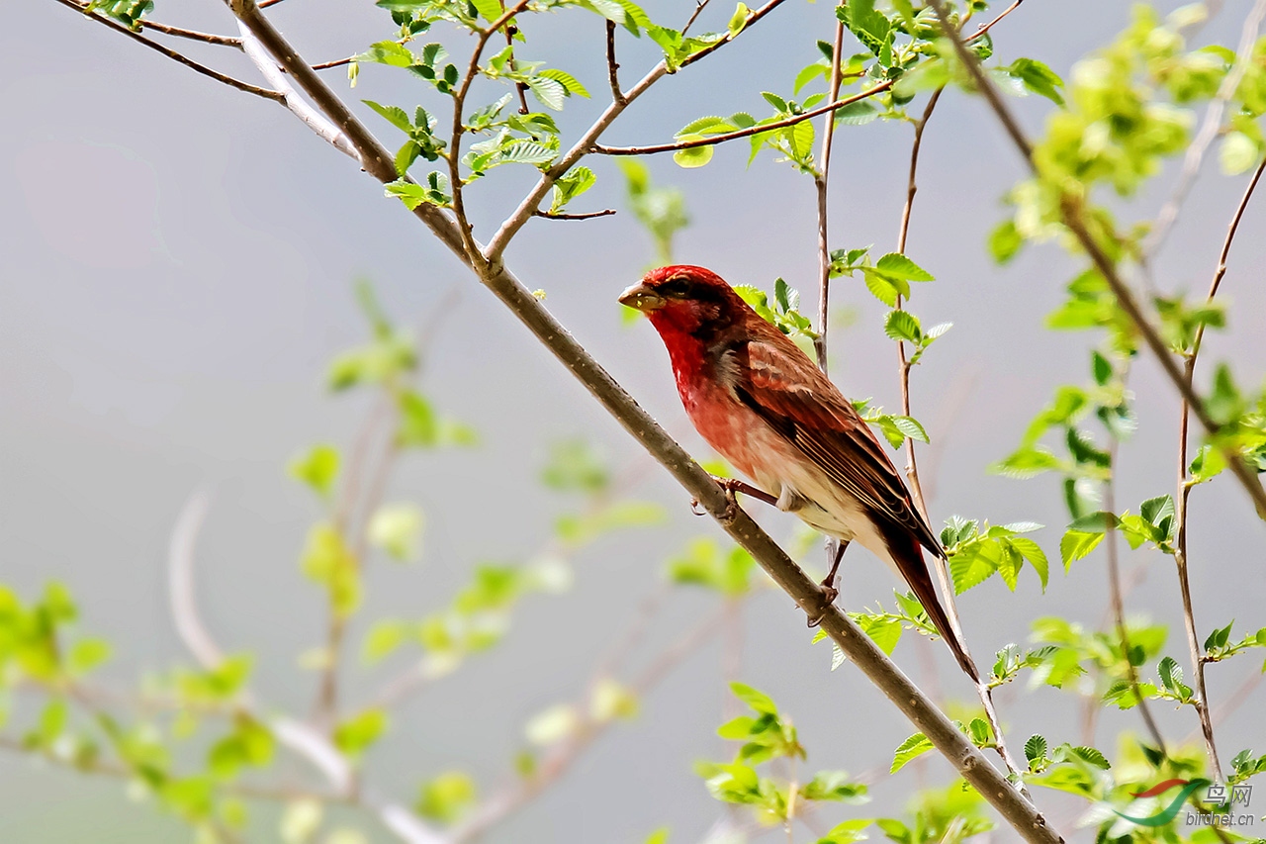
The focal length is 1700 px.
> How far does the tree branch at (x=908, y=446) sit from pixel (x=1112, y=163)?
About 7.8 inches.
> How far does pixel (x=1097, y=95) sit from pixel (x=709, y=373)?
About 10.2 inches.
> Guess how far the tree branch at (x=908, y=446) is from the lens.
About 19.9 inches.
> Tell me by how much pixel (x=709, y=373) is farther from the camera than pixel (x=1112, y=163).
About 9.9 inches.
> Depth of pixel (x=1097, y=95) from the viewer?
About 12.5 inches.
